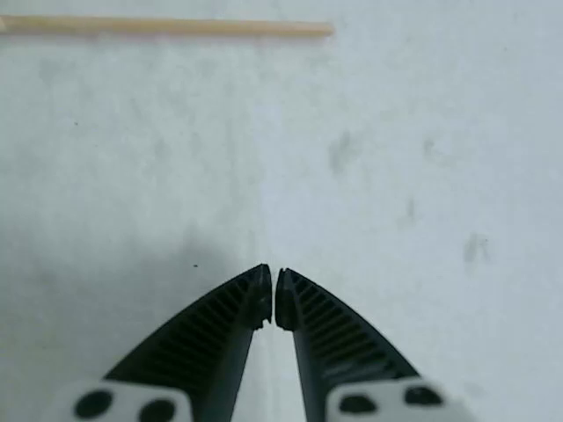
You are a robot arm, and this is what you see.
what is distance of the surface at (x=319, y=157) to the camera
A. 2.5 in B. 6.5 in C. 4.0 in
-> B
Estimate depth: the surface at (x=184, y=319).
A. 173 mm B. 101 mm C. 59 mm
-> B
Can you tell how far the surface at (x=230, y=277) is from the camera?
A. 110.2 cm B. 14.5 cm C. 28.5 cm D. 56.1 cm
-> B
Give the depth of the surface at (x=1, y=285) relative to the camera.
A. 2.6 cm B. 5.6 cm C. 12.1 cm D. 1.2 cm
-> C
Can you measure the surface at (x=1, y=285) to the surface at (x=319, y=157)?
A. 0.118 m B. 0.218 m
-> A
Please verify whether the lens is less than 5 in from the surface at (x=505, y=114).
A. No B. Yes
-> A
